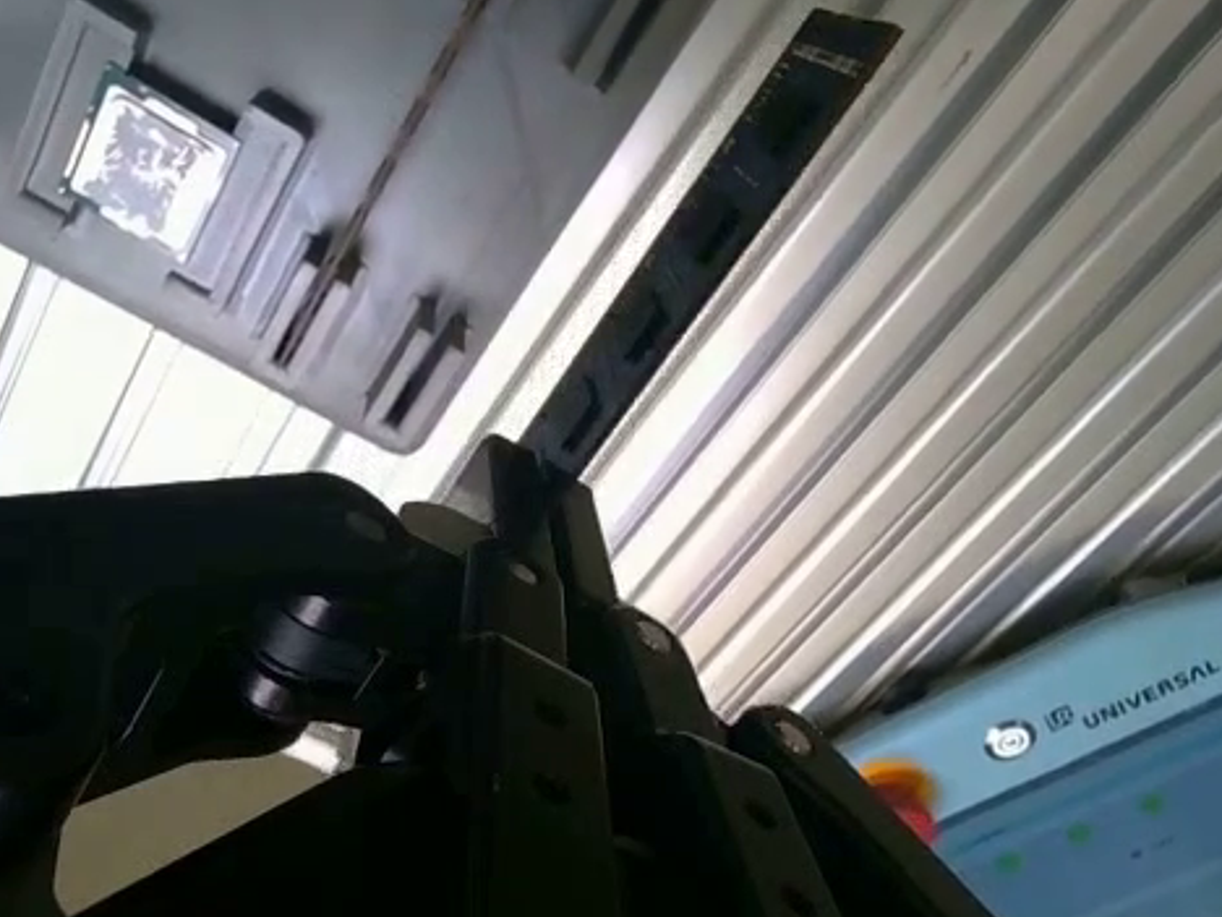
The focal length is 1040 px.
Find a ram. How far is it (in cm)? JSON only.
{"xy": [698, 231], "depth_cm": 13.5}
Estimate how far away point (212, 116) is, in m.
0.273
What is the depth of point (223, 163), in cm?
27.0
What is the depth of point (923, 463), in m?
0.335
